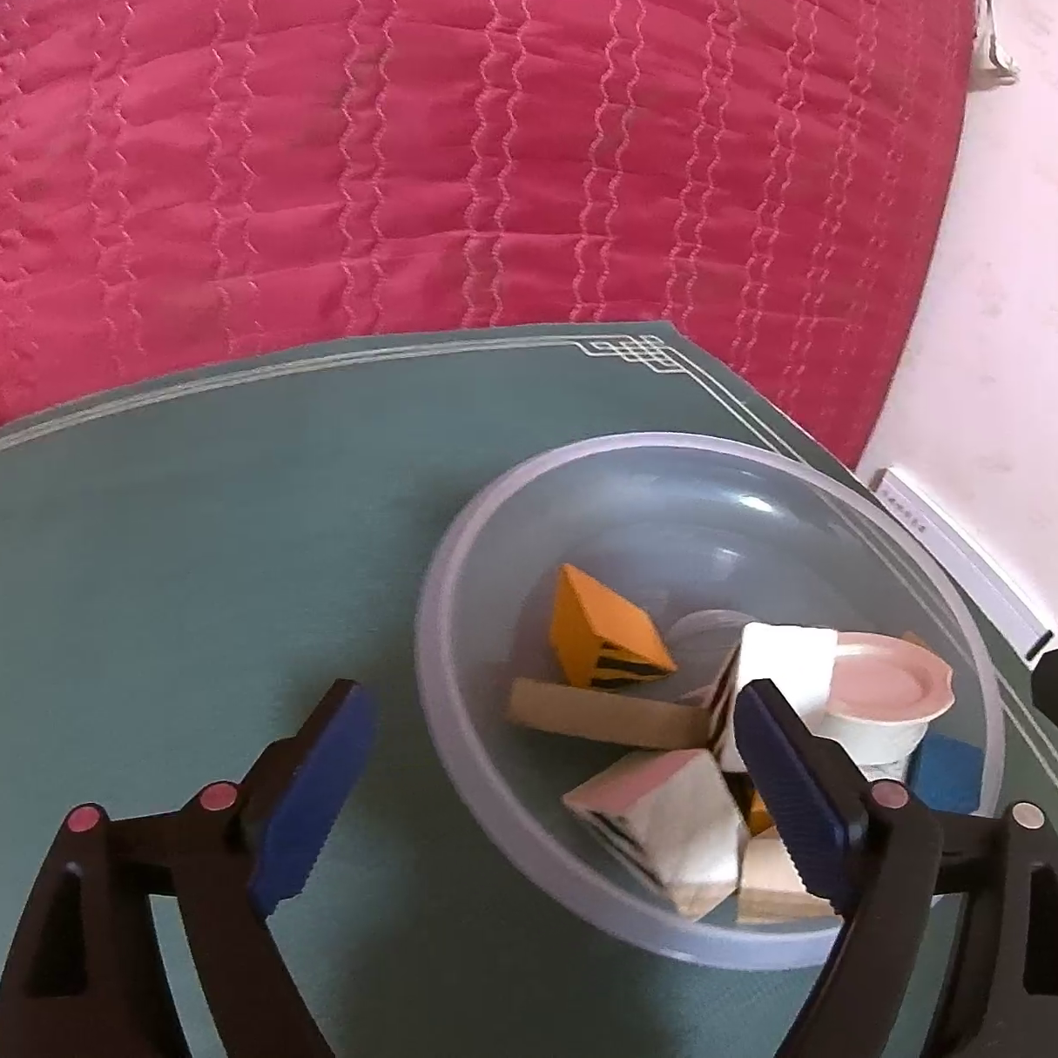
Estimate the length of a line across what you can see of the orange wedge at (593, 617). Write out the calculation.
True span ≈ 4.5 cm
Endpoints: (568, 564), (625, 684)
Apparent span = √((625 − 568)² + (684 − 564)²) = 133 px
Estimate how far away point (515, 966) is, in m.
0.112
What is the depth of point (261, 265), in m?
0.315
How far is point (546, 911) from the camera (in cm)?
12.6
